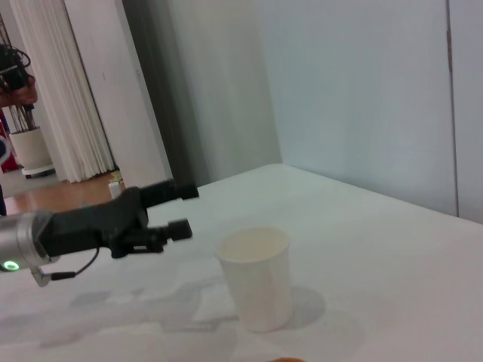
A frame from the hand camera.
What is the real-world size of the cup at (256, 279) at its longest?
97 mm
Camera-to-cup at (256, 279) range?
403 mm
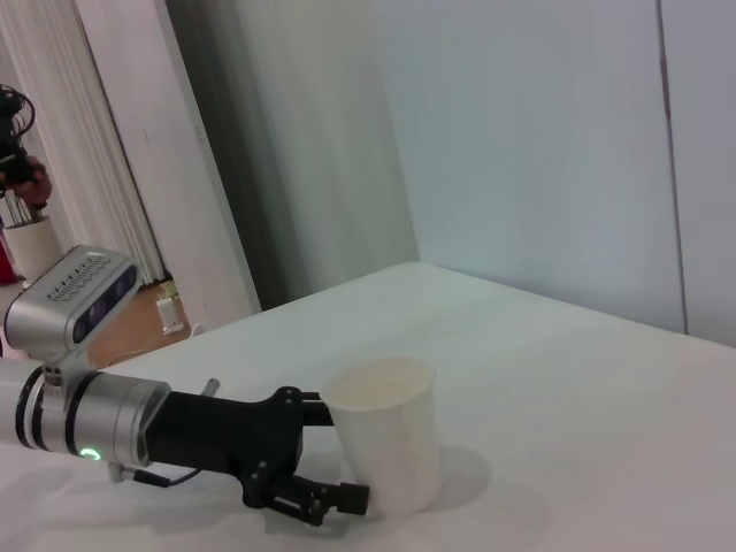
What is the real-world size of the paper cup at (385, 443) at its longest?
97 mm
Camera-to-paper cup at (385, 443) range?
407 mm
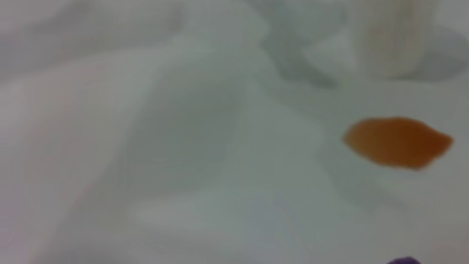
What is the real-world size of the oval blotch at (396, 142) at its longest?
63 mm
Camera-to-oval blotch at (396, 142) range?
318 mm
